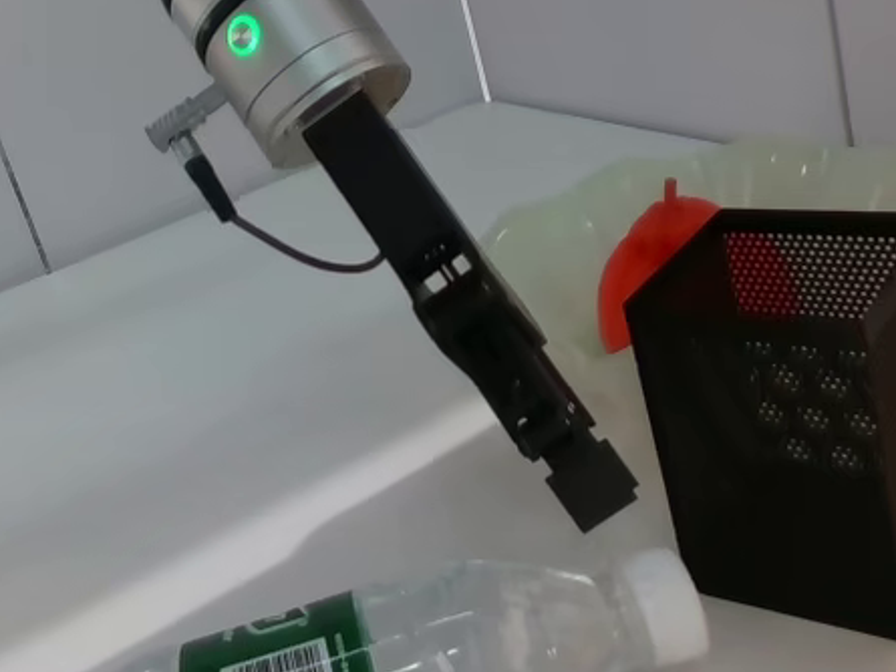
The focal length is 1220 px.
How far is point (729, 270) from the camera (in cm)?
42.0
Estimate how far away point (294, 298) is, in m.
0.76
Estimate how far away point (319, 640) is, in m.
0.35
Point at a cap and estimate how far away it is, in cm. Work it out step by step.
Location: (655, 576)
Endpoints: (643, 616), (697, 594)
Apparent span = sqrt((697 - 643)^2 + (616 - 594)^2) = 58 px
True span: about 1.7 cm
Depth = focal length * true span / apparent span = 1220 * 1.7 / 58 = 35.8 cm
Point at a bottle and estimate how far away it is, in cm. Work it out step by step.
Location: (476, 636)
Endpoints: (139, 659), (705, 623)
Apparent span = sqrt((705 - 139)^2 + (659 - 623)^2) = 567 px
True span: about 16.7 cm
Depth = focal length * true span / apparent span = 1220 * 16.7 / 567 = 35.9 cm
